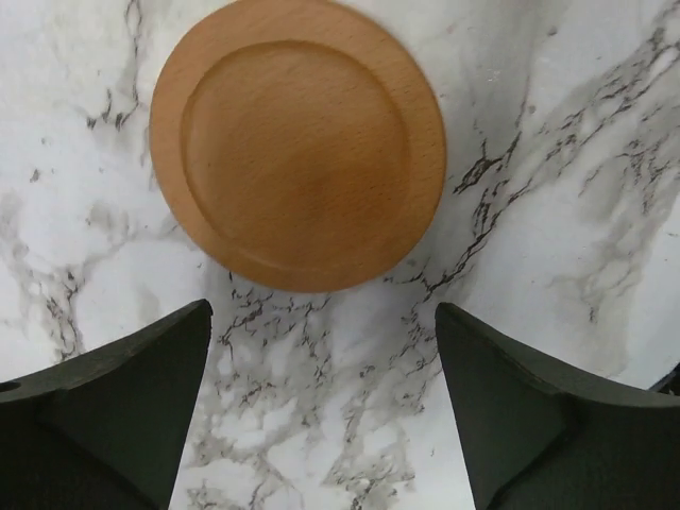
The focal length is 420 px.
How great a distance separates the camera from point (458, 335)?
12.7 centimetres

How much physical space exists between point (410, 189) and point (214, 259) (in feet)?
0.235

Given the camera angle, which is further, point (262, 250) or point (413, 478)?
point (413, 478)

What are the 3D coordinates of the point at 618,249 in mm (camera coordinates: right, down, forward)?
(88, -4, 132)

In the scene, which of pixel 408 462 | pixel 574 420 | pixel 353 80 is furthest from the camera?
pixel 408 462

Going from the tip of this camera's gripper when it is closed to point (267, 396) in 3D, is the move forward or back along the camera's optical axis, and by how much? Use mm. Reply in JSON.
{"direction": "forward", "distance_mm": 35}

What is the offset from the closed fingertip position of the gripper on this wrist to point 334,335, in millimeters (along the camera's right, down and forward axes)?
(3, 10, 14)

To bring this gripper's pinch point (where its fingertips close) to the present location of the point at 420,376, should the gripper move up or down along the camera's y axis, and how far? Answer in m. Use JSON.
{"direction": "down", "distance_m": 0.028}

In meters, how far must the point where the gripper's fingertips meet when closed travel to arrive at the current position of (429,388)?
0.058

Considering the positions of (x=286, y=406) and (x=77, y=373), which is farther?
(x=286, y=406)

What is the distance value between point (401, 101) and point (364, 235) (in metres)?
0.042

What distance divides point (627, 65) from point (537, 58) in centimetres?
2.3

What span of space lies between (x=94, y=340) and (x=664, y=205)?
0.220 metres

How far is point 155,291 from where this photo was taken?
16.3 centimetres

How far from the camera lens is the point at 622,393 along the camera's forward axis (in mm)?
71

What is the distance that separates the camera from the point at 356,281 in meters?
0.142

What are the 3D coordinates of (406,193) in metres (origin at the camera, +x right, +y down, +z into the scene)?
(0.019, -0.020, 0.125)

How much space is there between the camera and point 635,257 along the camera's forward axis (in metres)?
0.132

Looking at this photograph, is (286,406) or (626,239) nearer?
(626,239)

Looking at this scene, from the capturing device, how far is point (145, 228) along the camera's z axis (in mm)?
150

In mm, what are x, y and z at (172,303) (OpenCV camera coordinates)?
(-68, 17, 165)

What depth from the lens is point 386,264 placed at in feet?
0.452

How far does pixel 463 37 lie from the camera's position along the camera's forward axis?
109 mm

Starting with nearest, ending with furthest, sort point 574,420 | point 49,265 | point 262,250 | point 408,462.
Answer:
point 574,420, point 262,250, point 49,265, point 408,462

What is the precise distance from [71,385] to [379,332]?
0.343ft

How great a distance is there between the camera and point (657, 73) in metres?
0.108

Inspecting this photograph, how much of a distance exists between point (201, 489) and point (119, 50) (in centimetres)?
21.5
